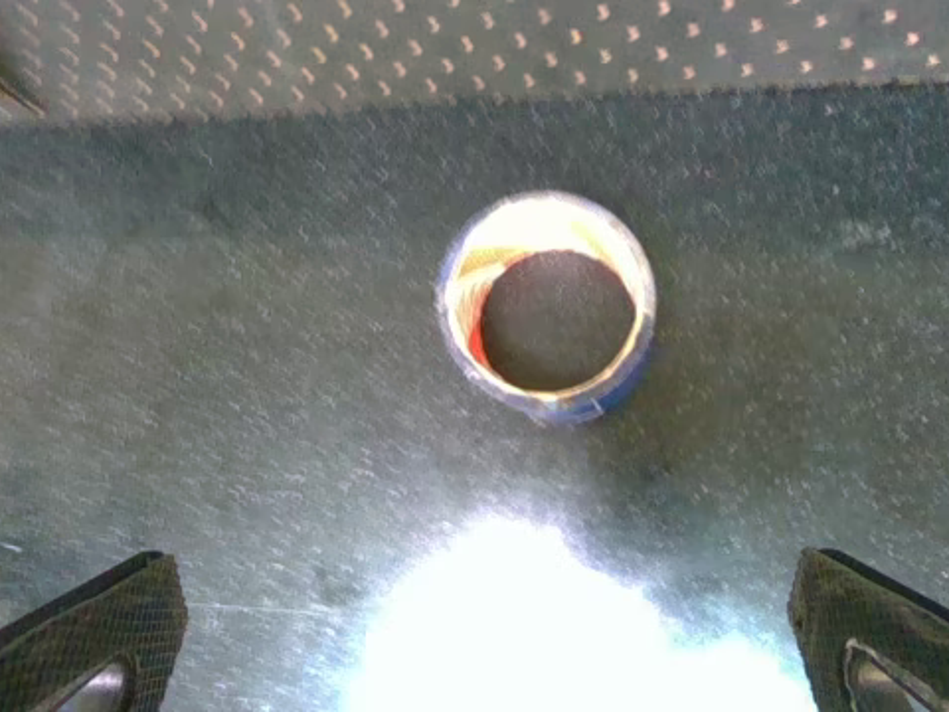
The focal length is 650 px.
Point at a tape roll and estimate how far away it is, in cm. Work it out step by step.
Pixel: (534, 224)
Edges: (450, 253), (646, 352)
Apparent size = sqrt((646 - 450)**2 + (352 - 253)**2) = 220 px
True size ~ 9.2 cm
Depth = focal length * true size / apparent size = 650 * 9.2 / 220 = 27.2 cm
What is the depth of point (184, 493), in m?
0.339
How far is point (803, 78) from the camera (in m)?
0.301
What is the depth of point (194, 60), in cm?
34.2
